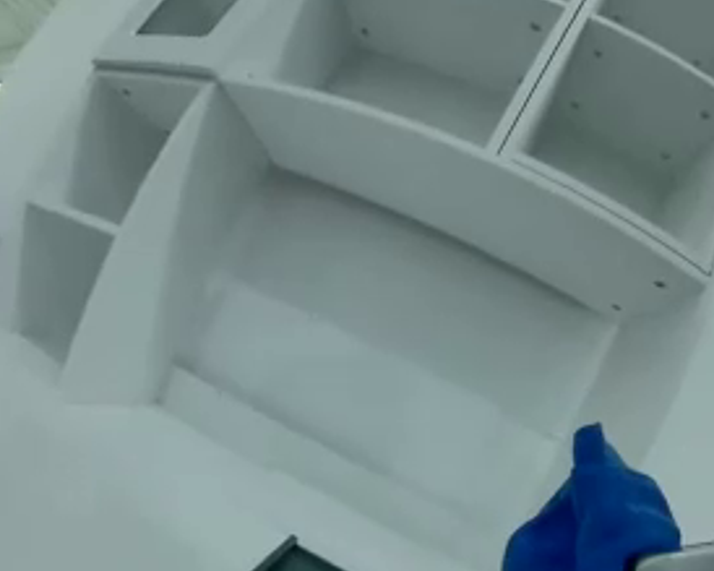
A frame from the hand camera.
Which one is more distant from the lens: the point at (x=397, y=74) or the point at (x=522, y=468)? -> the point at (x=397, y=74)
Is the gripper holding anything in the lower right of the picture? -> There is a lumpy, soft-looking object at the gripper's edge in the lower right, but it isn't clear whether it is being held or is part of the gripper.
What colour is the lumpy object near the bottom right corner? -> It is a deep blue.
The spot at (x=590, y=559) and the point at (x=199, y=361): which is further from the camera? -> the point at (x=199, y=361)
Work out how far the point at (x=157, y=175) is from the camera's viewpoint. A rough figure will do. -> 55 centimetres
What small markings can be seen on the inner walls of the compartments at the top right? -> Small dark round dots
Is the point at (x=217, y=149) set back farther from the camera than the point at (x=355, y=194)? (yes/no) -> no
